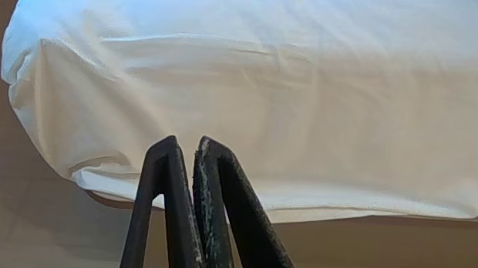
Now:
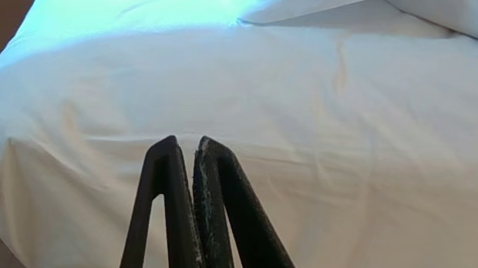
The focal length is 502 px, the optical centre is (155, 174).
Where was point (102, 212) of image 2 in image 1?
[112, 100]
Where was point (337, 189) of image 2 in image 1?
[294, 74]
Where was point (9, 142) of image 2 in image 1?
[41, 43]
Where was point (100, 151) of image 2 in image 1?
[112, 49]
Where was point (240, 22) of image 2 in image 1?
out of view
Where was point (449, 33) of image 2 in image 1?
out of view
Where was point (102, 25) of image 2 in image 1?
out of view
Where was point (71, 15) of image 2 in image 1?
out of view
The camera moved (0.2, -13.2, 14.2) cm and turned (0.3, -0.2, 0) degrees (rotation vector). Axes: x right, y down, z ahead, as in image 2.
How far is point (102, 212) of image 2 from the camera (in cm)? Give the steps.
Match in image 1: (112, 100)
Lens distortion: small
With the camera's turn undone = (112, 100) rotated by (-0.3, 0.2, 0) degrees = (114, 103)
Parallax in y = 103 - 212 = -109 px
Pixels from centre = 103 - 174 = -71 px
Depth = (focal length * move down - pixels from centre * move ahead) / parallax = (502 * (-13.2) - (-71) * 14.2) / (-109) = (-6626.4 - (-1008.2)) / (-109) = -5618.2 / (-109) = 51.5 cm
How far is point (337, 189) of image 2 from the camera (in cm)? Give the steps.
Match in image 1: (294, 74)
Lens distortion: small
With the camera's turn undone = (294, 74) rotated by (-0.3, 0.2, 0) degrees = (296, 77)
Parallax in y = 77 - 189 = -112 px
Pixels from centre = 77 - 174 = -97 px
Depth = (focal length * move down - pixels from centre * move ahead) / parallax = (502 * (-13.2) - (-97) * 14.2) / (-112) = (-6626.4 - (-1377.4)) / (-112) = -5249 / (-112) = 46.9 cm
